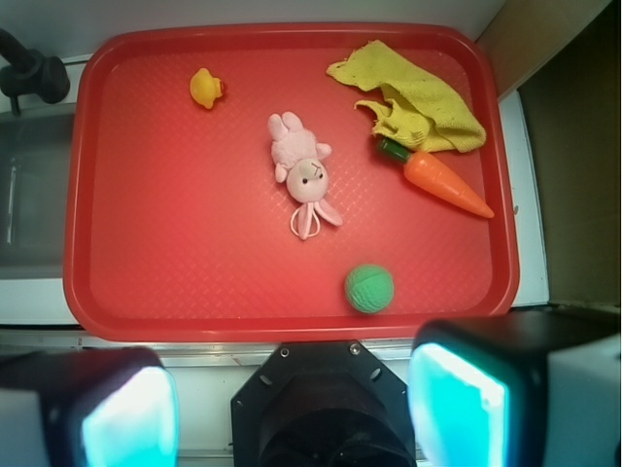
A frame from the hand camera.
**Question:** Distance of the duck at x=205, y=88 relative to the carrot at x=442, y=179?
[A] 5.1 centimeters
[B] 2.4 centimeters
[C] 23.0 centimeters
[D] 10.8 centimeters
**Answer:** [C] 23.0 centimeters

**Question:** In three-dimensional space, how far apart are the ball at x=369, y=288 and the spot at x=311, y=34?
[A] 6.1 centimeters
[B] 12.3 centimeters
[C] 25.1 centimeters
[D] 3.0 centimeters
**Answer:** [C] 25.1 centimeters

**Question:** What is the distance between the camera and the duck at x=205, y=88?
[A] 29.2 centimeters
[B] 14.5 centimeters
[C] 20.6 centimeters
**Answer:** [A] 29.2 centimeters

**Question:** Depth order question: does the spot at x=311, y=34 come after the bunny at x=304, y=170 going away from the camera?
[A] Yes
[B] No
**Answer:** [A] Yes

